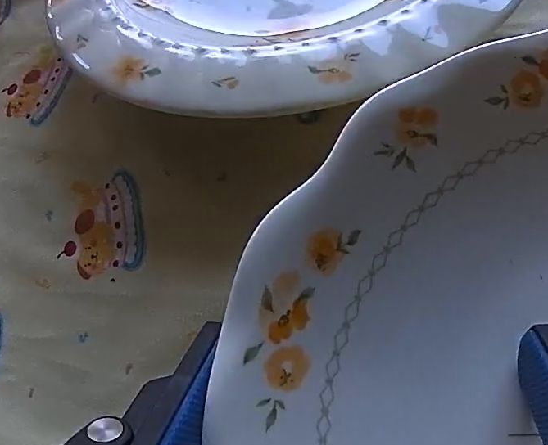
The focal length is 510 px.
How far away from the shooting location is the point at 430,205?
0.12 m

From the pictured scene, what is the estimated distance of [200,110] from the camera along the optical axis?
0.473ft

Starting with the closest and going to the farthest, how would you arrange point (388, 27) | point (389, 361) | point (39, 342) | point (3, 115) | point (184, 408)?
point (184, 408) < point (389, 361) < point (388, 27) < point (39, 342) < point (3, 115)

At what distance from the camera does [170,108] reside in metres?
0.15

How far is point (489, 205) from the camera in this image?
12.1 centimetres

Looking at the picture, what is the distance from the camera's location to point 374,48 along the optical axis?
140 mm

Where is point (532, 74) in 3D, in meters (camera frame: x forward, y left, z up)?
(0.115, -0.066, 0.039)

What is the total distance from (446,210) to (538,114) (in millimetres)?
37

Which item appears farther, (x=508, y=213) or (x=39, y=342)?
(x=39, y=342)

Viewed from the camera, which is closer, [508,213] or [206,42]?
[508,213]

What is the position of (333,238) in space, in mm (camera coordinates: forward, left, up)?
(112, -13, -4)

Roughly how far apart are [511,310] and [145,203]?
12.2 centimetres

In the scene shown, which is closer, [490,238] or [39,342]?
[490,238]

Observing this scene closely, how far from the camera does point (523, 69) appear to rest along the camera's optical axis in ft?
0.38

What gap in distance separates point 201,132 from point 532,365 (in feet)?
0.43

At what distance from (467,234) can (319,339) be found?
46 mm

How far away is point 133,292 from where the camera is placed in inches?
6.40

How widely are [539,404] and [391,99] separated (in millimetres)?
78

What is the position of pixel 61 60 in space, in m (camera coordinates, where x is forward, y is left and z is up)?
(0.209, 0.100, 0.071)

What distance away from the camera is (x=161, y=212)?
0.558 feet

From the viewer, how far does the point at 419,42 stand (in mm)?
139

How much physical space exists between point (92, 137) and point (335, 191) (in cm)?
11.8

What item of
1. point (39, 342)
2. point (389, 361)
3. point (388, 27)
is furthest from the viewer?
point (39, 342)
